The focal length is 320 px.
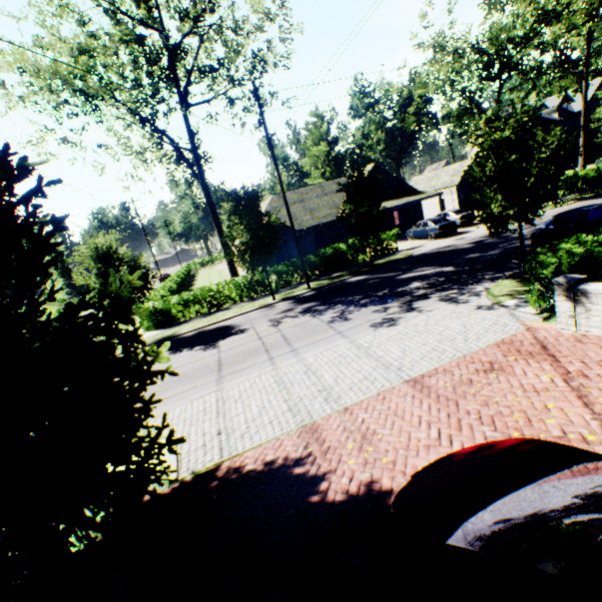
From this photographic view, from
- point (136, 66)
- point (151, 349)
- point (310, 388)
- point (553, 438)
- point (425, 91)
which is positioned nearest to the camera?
point (553, 438)

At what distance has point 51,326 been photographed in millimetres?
3678

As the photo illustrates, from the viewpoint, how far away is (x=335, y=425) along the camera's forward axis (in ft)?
22.0

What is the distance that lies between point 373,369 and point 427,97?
87168 mm

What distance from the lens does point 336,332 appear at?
12.0m

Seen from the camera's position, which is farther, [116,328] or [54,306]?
[54,306]

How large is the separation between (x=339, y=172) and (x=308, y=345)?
63407 mm

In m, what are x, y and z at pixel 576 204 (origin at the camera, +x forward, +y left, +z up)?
(24.03, -20.73, 7.27)

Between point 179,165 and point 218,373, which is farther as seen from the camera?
point 179,165

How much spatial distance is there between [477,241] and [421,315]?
41.7ft

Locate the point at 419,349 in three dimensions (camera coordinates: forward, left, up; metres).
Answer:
(8.96, -3.33, -1.38)

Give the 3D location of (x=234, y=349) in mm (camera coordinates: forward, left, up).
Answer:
(13239, 2771, -2033)

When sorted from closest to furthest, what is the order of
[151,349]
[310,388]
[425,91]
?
[151,349]
[310,388]
[425,91]

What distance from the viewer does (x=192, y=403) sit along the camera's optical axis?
9.55 metres

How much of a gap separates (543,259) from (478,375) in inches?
162

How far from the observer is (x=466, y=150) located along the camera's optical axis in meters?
54.0

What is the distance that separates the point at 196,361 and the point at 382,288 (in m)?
9.52

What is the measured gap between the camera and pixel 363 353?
9.56 metres

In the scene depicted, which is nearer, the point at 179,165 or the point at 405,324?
the point at 405,324

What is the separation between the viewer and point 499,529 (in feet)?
6.94

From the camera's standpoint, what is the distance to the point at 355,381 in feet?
27.1

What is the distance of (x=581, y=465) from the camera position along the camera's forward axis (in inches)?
103

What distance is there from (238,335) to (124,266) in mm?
7961
